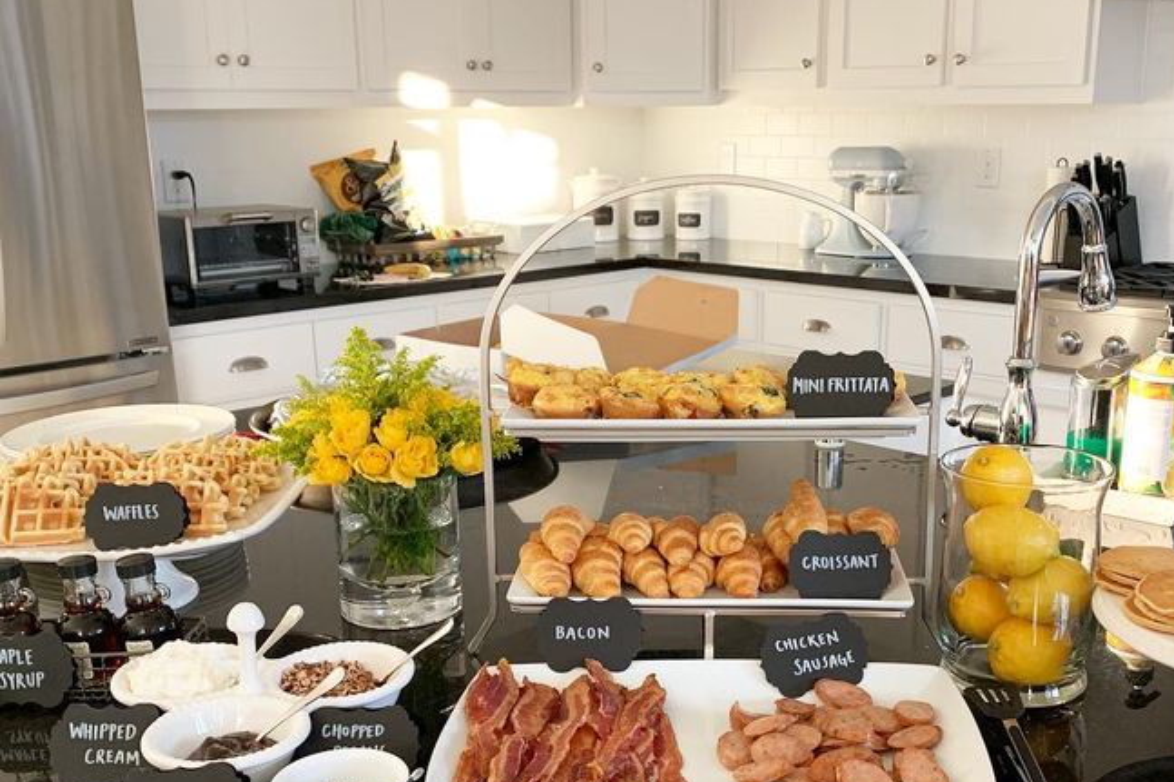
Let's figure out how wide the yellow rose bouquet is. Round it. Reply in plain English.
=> I'd put it at 0.2 meters.
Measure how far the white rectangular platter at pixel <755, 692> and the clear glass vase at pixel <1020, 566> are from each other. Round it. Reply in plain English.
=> It's about 0.2 meters.
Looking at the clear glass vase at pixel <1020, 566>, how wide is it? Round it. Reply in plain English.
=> It measures about 0.1 meters.
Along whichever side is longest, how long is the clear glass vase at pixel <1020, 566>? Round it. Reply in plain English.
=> It comes to about 0.2 meters.
